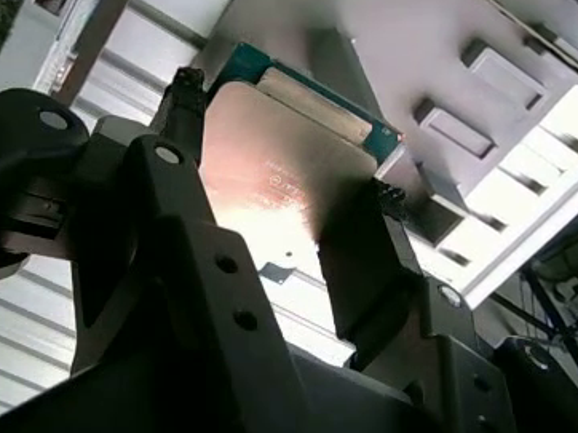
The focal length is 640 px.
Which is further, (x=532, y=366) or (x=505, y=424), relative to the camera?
(x=532, y=366)

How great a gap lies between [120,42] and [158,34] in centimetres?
2.6

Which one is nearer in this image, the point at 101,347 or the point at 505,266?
the point at 101,347

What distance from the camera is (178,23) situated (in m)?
0.40

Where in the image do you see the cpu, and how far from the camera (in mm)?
(280, 162), 145 mm

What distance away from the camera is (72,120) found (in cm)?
10.5

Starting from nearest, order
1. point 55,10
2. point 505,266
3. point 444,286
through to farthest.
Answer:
point 444,286
point 55,10
point 505,266

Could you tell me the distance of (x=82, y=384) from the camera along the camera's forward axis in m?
0.07

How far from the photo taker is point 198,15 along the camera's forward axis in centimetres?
39.4

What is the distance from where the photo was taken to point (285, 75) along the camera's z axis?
0.14 meters

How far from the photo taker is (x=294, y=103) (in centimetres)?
13.8

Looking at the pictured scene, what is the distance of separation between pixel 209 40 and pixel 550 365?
12.97 inches

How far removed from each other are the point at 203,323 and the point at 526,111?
408mm

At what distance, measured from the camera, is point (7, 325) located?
52.3 centimetres

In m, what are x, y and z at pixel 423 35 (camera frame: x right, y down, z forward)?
(0.084, -0.114, 0.406)

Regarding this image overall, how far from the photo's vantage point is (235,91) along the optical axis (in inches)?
5.30

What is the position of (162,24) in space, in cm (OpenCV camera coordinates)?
(-8.1, -12.2, 39.6)

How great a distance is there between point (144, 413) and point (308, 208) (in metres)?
0.09
